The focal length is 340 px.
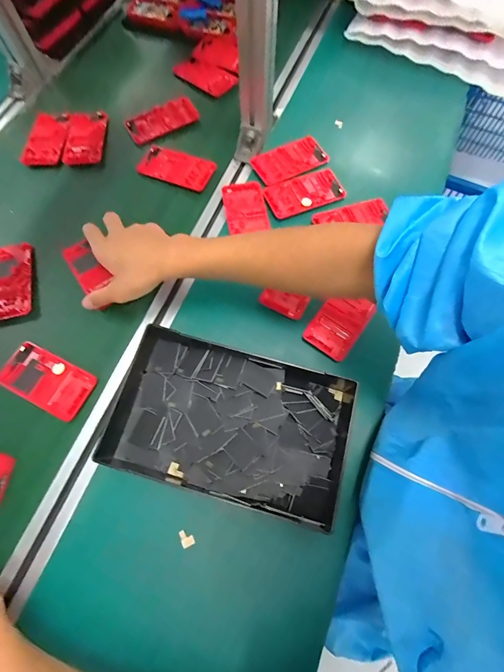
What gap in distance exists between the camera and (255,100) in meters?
0.500

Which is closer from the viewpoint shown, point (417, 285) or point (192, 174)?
point (417, 285)

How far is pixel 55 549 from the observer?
363 mm

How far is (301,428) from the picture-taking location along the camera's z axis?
1.250 feet

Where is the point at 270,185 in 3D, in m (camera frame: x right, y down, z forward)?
(0.029, -0.240, 0.535)

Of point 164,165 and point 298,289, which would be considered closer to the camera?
point 298,289

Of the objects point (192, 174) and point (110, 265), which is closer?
point (110, 265)

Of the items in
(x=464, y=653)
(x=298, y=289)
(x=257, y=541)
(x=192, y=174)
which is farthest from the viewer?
(x=192, y=174)

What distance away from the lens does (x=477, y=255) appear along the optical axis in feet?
0.729

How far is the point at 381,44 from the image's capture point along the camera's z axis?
0.634 metres

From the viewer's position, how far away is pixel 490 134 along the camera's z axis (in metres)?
1.382

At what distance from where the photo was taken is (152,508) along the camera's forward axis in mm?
446

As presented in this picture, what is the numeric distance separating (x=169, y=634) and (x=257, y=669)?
10.2 cm

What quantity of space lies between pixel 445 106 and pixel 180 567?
0.913 m

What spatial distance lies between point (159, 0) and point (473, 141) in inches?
52.87

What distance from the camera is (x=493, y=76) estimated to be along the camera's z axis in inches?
24.37

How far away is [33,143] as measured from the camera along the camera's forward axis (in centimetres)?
57.4

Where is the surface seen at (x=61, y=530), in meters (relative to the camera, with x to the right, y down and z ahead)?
(-0.214, 0.219, 0.378)

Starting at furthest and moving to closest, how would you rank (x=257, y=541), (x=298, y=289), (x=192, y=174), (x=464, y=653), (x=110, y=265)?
(x=192, y=174) > (x=257, y=541) > (x=110, y=265) > (x=298, y=289) > (x=464, y=653)

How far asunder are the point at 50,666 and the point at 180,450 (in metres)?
0.199

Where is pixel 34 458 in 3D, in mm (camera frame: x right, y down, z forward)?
(-285, 160, 440)

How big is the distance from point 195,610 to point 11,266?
51.5 centimetres

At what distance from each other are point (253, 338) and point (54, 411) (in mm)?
265
